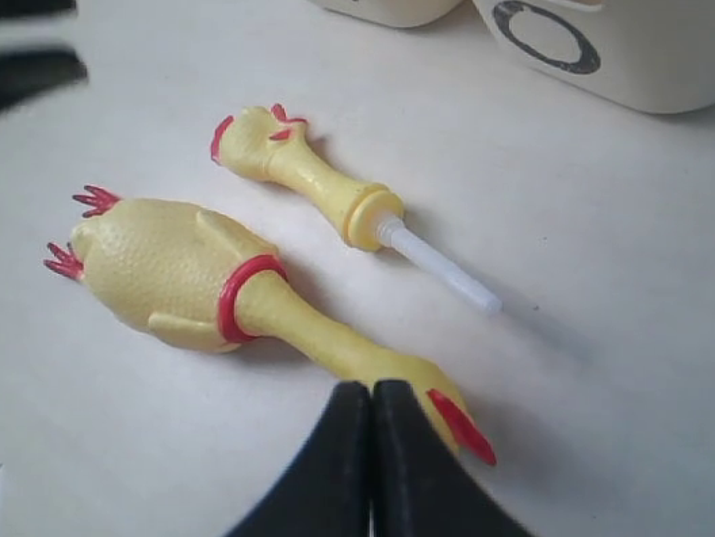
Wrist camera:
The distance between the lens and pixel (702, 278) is thirty-one centimetres.
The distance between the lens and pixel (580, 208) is thirty-five centimetres.
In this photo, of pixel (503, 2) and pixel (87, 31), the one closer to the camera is pixel (503, 2).
